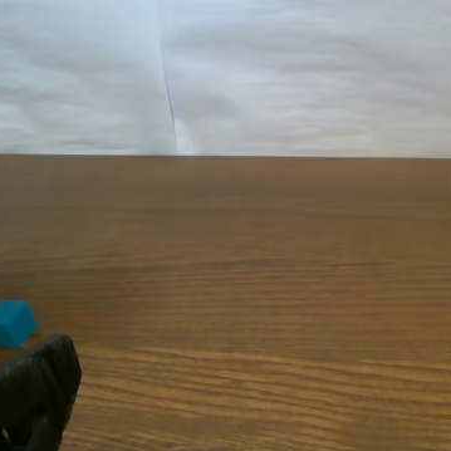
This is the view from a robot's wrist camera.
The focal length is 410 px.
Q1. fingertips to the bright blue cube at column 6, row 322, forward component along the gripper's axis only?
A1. 17.0 centimeters

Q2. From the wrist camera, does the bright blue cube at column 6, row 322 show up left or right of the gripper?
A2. left

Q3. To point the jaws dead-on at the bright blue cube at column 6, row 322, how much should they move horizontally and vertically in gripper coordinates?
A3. left by 21.2 centimeters / down by 14.1 centimeters

